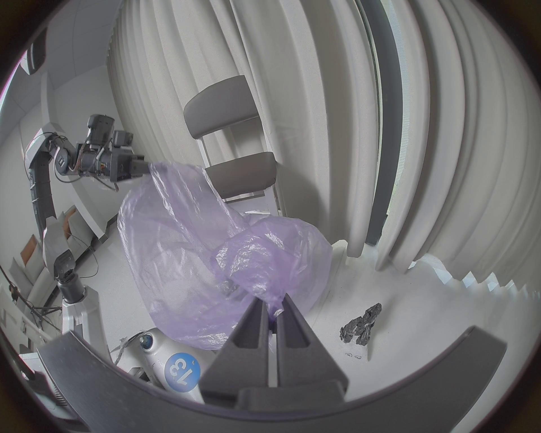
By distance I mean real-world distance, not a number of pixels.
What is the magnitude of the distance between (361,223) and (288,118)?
1.428 ft

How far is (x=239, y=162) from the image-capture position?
559 millimetres

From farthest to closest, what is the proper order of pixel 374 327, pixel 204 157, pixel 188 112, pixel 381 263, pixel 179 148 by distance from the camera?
pixel 179 148 > pixel 204 157 > pixel 188 112 > pixel 381 263 > pixel 374 327

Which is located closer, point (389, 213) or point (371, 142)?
point (371, 142)

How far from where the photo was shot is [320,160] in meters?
0.452

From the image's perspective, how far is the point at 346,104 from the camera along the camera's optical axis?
1.033ft

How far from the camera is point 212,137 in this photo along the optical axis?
2.533 ft

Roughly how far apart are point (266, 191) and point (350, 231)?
0.365 m

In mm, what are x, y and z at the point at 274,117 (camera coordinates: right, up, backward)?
(13, 332, -430)

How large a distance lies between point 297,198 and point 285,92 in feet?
1.355

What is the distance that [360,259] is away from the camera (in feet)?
1.930

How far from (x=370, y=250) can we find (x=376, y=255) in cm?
3.9

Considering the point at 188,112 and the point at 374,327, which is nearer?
the point at 374,327

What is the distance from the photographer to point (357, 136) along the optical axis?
1.164 ft

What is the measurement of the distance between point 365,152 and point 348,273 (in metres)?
0.476

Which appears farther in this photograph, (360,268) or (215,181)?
(360,268)

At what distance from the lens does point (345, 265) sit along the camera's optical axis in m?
0.587

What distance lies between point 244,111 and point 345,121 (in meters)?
0.418

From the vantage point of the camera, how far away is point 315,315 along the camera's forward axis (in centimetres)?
45.8

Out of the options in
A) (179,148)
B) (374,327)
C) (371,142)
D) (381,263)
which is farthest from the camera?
(179,148)

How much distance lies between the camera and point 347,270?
565 millimetres

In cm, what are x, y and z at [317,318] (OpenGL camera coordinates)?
(16.9, -36.6, -44.7)

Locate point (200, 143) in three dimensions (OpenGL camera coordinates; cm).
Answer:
(-35.5, 37.0, -64.9)
